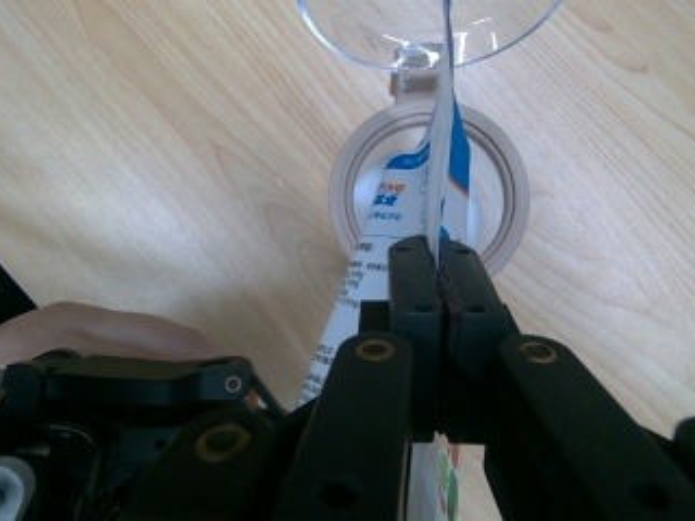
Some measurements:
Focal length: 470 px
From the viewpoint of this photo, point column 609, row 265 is 27 cm away.
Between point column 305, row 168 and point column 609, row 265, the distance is 19 cm.
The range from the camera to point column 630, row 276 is 27 cm.
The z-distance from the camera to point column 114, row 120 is 29 cm.
